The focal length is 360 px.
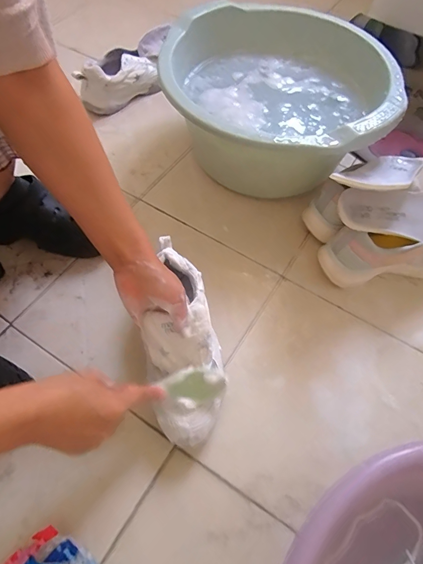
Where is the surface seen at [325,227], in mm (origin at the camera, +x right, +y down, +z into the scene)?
(185, -89, 572)

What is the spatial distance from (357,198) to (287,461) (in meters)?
0.365

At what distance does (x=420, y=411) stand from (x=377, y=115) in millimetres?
419

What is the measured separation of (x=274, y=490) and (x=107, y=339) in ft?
0.980

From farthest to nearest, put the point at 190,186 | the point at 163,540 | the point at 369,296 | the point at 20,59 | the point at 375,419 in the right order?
1. the point at 190,186
2. the point at 369,296
3. the point at 375,419
4. the point at 163,540
5. the point at 20,59

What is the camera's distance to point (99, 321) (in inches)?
21.18

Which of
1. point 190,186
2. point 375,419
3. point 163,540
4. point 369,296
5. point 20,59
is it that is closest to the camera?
point 20,59

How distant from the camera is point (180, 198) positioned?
0.652 meters

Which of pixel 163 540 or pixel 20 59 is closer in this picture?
pixel 20 59

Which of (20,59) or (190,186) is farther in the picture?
(190,186)

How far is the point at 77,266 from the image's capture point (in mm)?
580

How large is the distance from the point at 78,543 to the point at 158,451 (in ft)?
0.402

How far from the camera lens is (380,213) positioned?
19.74 inches

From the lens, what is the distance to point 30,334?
52.7cm

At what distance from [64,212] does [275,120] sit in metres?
0.392

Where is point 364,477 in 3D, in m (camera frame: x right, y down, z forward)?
(0.150, 0.191, 0.350)

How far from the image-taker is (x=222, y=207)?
0.650 metres

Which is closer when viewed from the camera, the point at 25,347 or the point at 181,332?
the point at 181,332

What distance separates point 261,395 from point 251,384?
2.0cm

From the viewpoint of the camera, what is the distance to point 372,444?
0.463m

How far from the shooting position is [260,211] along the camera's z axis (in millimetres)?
650

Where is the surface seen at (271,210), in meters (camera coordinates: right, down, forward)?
(0.111, -0.131, 0.650)

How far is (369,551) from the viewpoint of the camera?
1.148 ft
